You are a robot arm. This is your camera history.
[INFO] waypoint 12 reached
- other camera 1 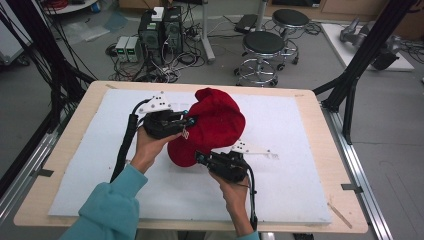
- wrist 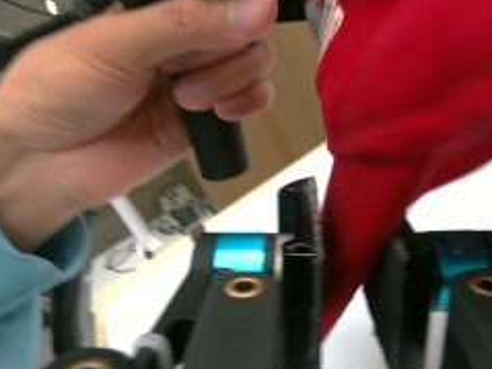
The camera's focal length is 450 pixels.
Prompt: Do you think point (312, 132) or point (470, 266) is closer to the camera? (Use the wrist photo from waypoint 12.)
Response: point (470, 266)

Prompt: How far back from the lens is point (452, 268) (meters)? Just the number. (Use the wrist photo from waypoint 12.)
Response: 0.075

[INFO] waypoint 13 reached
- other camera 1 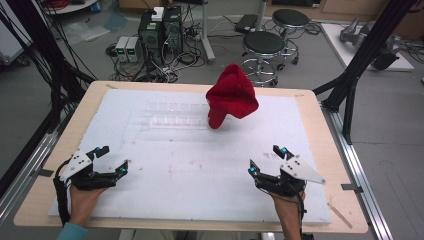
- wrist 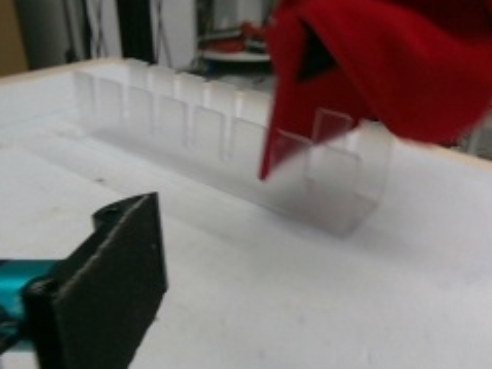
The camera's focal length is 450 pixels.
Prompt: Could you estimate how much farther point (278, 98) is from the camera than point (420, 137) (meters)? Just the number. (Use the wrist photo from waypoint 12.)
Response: 1.859

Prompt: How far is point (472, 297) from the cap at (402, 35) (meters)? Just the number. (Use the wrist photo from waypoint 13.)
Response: 0.163

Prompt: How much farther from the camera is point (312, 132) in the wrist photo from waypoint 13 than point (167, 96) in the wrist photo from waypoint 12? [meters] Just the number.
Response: 0.148

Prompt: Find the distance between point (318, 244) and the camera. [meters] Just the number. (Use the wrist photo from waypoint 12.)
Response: 0.083

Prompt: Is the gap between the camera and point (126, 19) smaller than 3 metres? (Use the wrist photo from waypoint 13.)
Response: yes

